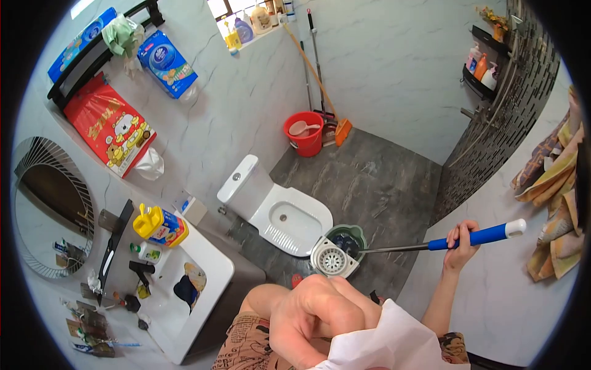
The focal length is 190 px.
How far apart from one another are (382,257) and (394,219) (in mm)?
319

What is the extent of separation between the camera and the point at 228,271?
0.622m

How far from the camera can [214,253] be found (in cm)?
67.8

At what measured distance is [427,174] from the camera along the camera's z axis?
143.1 centimetres

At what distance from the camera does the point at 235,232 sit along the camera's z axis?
1.531 m

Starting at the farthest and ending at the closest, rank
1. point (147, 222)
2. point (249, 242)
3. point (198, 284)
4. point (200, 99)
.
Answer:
point (249, 242) > point (200, 99) > point (198, 284) > point (147, 222)

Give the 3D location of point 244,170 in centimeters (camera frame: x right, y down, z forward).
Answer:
(-35.9, -9.5, 118.7)

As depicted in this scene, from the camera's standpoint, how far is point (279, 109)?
1473mm

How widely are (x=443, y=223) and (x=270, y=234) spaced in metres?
1.244

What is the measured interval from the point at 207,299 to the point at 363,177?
143.3 centimetres

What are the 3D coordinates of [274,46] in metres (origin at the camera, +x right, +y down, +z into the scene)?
(-0.190, -0.998, 1.087)

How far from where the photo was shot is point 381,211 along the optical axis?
1.404 meters

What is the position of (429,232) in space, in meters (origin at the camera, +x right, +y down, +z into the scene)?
(0.975, 0.360, 1.159)

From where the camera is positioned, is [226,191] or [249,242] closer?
[226,191]

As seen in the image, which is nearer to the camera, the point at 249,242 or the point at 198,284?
the point at 198,284

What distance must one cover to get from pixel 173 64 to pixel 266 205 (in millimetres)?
1131

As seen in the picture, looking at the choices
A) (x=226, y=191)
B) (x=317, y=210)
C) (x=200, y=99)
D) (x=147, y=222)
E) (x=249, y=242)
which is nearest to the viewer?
(x=147, y=222)

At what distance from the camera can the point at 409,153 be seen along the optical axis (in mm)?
1560

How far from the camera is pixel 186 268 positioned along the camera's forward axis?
71.4 cm

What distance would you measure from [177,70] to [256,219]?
1134 millimetres

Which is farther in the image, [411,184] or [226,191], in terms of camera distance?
[411,184]

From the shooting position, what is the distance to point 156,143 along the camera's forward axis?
729mm

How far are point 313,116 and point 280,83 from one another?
400 mm
